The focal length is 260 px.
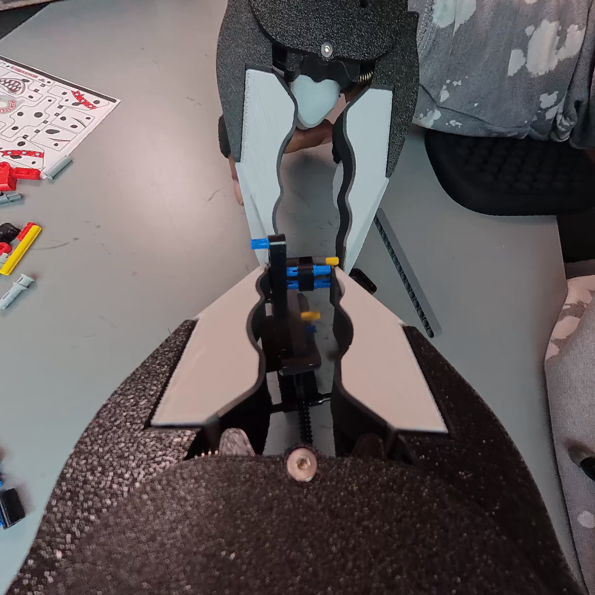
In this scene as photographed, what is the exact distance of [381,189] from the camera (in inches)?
5.68

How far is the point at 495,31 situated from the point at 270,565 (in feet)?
1.07

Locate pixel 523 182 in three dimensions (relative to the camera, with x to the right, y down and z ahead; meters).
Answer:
(0.214, -0.109, 0.245)

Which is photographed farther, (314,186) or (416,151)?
(416,151)

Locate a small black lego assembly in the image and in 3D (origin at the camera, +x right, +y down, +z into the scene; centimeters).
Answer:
(279, 288), at (-1.0, -0.5, 13.9)

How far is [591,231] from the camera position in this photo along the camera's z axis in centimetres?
34.2

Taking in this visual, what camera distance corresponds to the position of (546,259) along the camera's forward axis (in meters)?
0.24

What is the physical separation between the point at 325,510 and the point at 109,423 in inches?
2.08

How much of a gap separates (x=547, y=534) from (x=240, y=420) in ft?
0.21

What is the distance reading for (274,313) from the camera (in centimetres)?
14.7

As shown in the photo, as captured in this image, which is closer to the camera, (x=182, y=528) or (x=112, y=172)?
(x=182, y=528)

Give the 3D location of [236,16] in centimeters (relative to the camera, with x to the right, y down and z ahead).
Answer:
(-2.7, -12.5, 11.5)

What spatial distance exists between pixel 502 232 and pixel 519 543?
0.27m

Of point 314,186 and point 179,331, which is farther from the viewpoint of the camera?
point 314,186

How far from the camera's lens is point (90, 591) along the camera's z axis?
3.8 centimetres

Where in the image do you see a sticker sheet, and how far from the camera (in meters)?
(39, 113), 0.231 meters

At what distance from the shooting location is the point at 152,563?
40 mm

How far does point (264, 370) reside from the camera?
0.08m

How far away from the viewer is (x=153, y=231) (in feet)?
0.67
